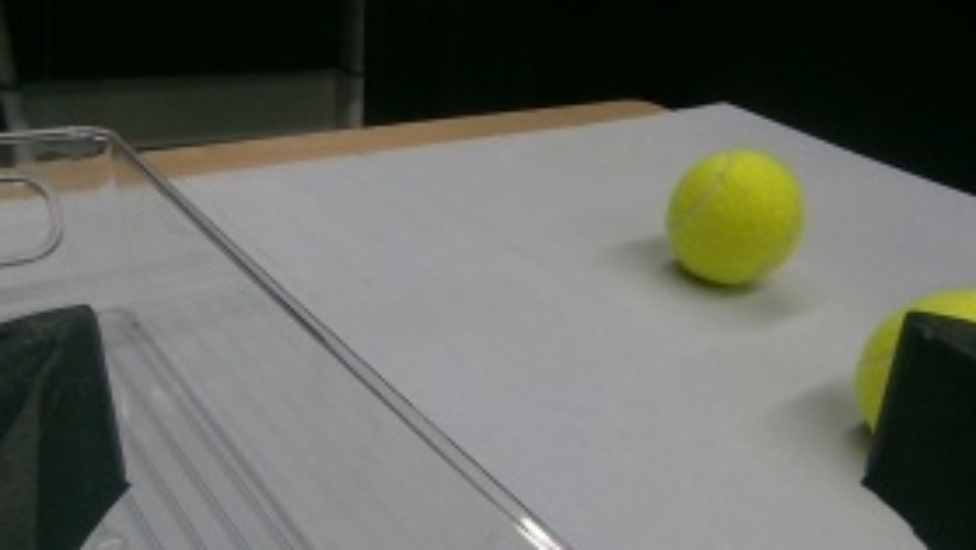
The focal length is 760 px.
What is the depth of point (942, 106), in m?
0.813
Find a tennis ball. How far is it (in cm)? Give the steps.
Position in the image: (732, 222)
Opposite edges: (669, 217), (802, 217)
Span in the image = 802 − 669 = 133 px
Physical span ≈ 6.2 cm
Distance = focal length × physical span ÷ span in the image = 760 × 6.2 ÷ 133 = 35.4 cm
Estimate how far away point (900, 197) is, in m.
0.554
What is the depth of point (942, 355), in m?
0.078
